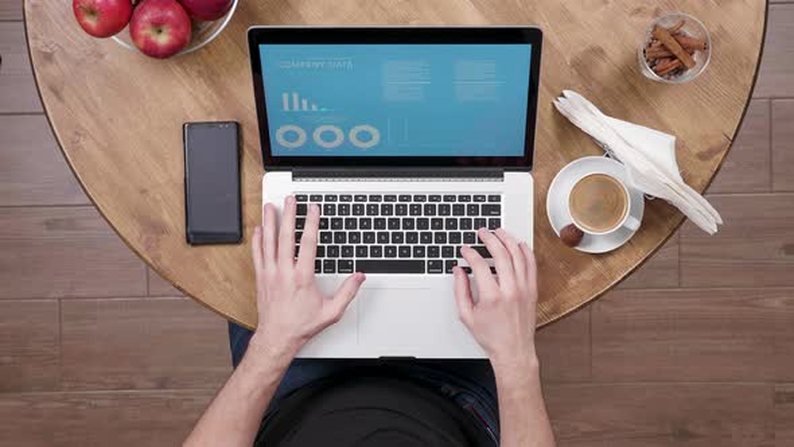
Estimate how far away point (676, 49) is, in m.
1.038
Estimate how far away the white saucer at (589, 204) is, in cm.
108.2
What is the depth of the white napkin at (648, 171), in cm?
104.8
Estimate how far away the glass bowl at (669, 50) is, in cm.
104.8
